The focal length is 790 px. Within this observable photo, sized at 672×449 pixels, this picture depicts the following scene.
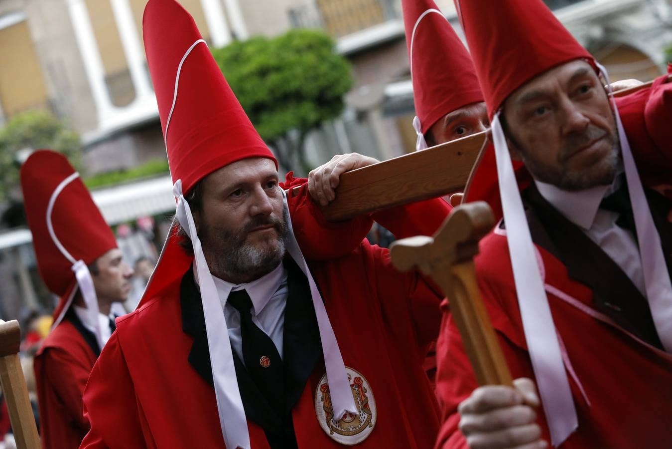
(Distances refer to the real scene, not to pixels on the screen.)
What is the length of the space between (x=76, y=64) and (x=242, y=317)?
20.3 metres

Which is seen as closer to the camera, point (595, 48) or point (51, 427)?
point (51, 427)

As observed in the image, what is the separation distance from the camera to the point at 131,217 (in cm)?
1416

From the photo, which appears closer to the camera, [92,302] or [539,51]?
[539,51]

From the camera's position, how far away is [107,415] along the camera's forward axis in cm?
267

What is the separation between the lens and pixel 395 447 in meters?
2.50

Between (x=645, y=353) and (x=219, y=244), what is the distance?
153cm

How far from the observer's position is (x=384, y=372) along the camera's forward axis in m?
2.58

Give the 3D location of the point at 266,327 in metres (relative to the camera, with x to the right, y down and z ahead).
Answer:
(-0.24, 0.35, 2.73)

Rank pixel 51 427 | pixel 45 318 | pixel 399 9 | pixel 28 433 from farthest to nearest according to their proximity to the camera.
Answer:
pixel 399 9 → pixel 45 318 → pixel 51 427 → pixel 28 433

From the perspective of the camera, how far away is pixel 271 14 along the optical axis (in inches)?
836

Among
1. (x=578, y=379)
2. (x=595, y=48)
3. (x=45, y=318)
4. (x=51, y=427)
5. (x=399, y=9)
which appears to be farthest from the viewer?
(x=399, y=9)

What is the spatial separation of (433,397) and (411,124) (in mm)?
18255

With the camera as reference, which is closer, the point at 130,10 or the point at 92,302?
the point at 92,302

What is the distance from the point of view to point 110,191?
15516 mm

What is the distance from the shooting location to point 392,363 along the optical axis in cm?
263

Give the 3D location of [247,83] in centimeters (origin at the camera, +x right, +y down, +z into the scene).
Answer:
(-186, -297, 1661)

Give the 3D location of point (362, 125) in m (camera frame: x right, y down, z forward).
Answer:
(0.69, -2.52, 20.23)

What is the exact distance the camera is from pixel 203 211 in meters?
2.84

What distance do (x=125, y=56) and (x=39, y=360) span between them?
1849cm

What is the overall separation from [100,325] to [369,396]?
8.04ft

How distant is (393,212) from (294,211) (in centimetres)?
37

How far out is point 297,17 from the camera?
2116 centimetres
